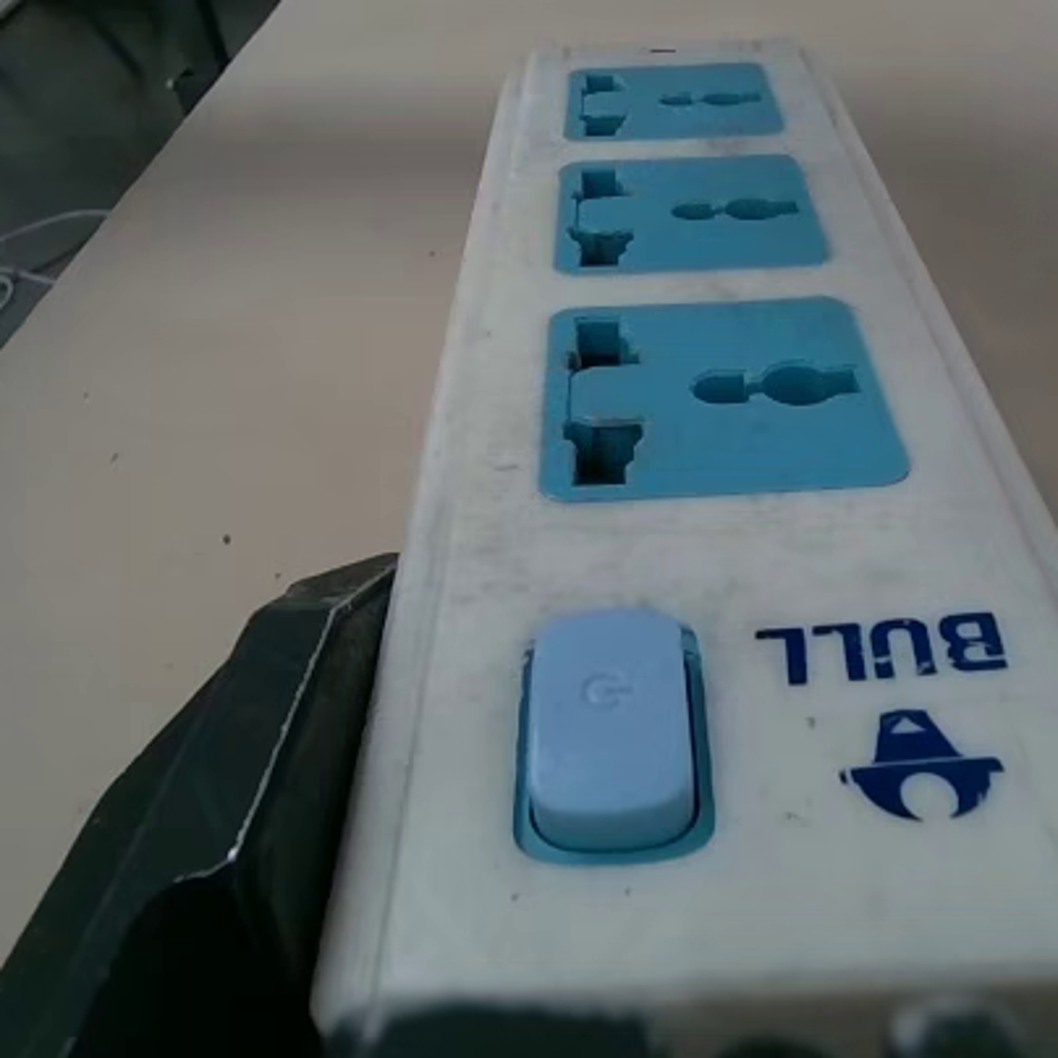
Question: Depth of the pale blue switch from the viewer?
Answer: The range from the camera to the pale blue switch is 6.6 cm.

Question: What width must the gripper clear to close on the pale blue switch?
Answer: The pale blue switch is approximately 1.0 cm in width.

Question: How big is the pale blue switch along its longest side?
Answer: The longest measurement of the pale blue switch is around 1.6 cm.

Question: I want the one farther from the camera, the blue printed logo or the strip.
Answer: Comparing the blue printed logo with the strip, the object at greater depth is the strip.

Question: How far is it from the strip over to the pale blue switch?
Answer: A straight line from the strip to the pale blue switch would be 2.8 cm long.

